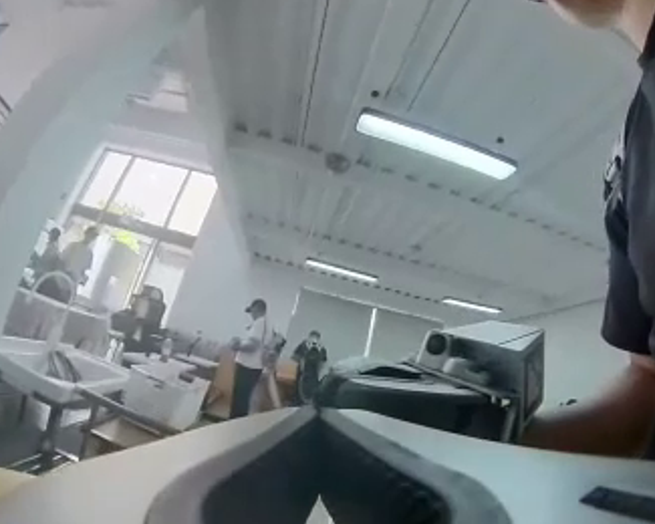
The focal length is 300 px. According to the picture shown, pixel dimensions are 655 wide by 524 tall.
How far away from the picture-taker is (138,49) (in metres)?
0.889

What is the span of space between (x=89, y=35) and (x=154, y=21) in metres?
0.272

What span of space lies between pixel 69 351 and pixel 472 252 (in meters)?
3.964

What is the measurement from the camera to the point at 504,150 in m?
2.038

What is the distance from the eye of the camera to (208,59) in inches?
60.95

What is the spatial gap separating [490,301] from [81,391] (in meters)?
4.622

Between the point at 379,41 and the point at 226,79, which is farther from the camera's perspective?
the point at 226,79

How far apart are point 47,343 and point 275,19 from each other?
1.996m

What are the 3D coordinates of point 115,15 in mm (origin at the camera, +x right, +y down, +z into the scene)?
(-776, -904, 784)

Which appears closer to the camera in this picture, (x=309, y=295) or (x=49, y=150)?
(x=49, y=150)

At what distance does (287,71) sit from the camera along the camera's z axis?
182.2 centimetres

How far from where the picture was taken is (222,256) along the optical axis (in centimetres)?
434.2

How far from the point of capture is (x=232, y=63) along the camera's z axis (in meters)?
1.817

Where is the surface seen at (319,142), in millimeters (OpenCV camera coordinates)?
(-66, -1009, 2443)

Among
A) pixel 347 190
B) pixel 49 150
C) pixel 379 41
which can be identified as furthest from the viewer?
pixel 347 190

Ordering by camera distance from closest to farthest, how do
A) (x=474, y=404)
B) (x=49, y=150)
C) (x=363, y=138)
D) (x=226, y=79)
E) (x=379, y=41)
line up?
(x=474, y=404) < (x=49, y=150) < (x=379, y=41) < (x=226, y=79) < (x=363, y=138)

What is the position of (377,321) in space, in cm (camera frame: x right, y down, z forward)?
(72.1, 85.5, 428.8)

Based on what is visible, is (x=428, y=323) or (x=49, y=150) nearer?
(x=49, y=150)

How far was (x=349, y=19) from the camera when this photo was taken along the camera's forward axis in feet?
4.603

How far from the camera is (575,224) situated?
8.517 ft

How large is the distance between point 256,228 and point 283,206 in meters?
0.649

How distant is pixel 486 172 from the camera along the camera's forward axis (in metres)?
1.865

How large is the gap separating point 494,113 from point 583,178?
1063mm
